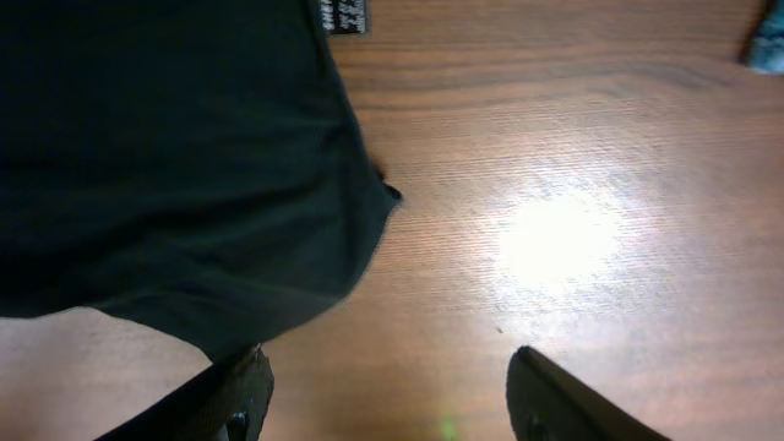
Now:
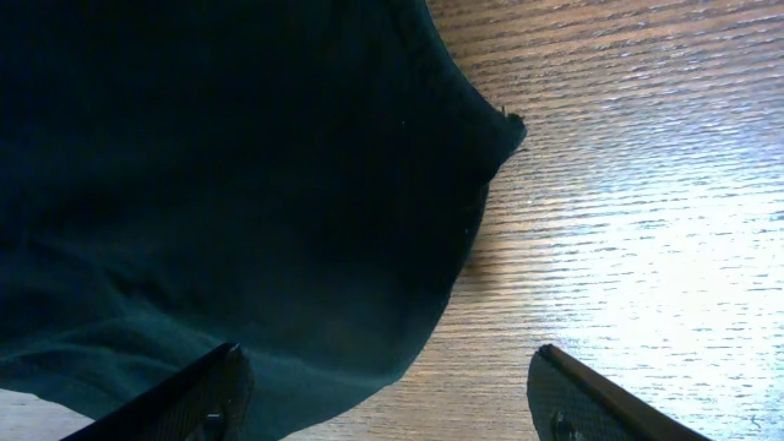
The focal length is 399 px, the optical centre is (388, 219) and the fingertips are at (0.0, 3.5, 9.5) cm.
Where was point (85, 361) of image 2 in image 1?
[166, 301]
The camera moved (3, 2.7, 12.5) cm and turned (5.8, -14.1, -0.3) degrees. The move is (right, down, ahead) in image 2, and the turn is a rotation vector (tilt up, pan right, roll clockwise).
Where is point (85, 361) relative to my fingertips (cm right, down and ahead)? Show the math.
Match in image 1: (166, 301)
Lens distortion: small
With the camera's turn undone = (166, 301) rotated by (-5.8, 14.1, 0.3) degrees = (277, 333)
Disparity in x = 277 - 85 = 192 px
Pixels from centre = 277 - 388 = -111 px
Depth = (focal length * move right - pixels from centre * move ahead) / disparity = (399 * 3 - (-111) * 12.5) / 192 = (1197 - (-1387.5)) / 192 = 2584.5 / 192 = 13.5 cm
Right of the camera ≈ -10.4 cm
Down from the camera ≈ 4.9 cm
From the fingertips = (right, down, depth) - fingertips = (-10.4, 4.9, 13.5) - (0.0, 3.5, 9.5) = (-10.4, 1.4, 4.0) cm
Between the fingers? no
